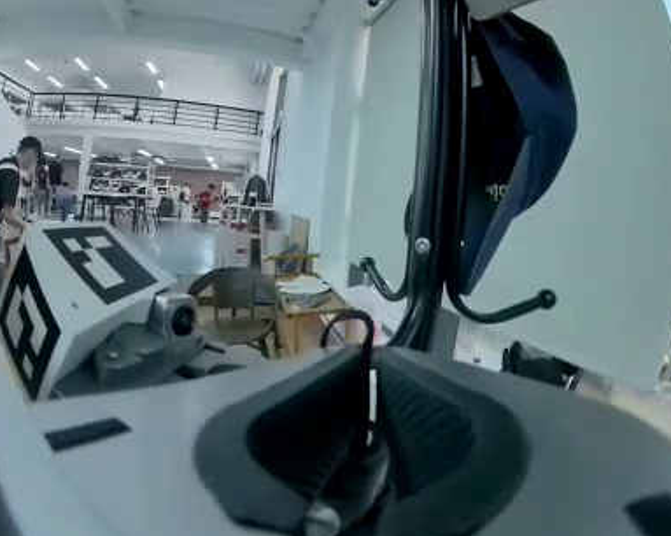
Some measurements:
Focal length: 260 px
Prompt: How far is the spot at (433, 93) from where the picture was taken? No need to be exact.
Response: roughly 0.18 meters

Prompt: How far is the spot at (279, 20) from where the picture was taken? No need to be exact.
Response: roughly 1.90 meters

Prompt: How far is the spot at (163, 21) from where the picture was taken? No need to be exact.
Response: roughly 1.73 meters

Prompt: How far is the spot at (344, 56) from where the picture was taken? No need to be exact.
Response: roughly 1.51 meters

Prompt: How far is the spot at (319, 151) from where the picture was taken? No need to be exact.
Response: roughly 1.81 meters

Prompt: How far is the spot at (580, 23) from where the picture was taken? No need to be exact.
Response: roughly 0.35 meters

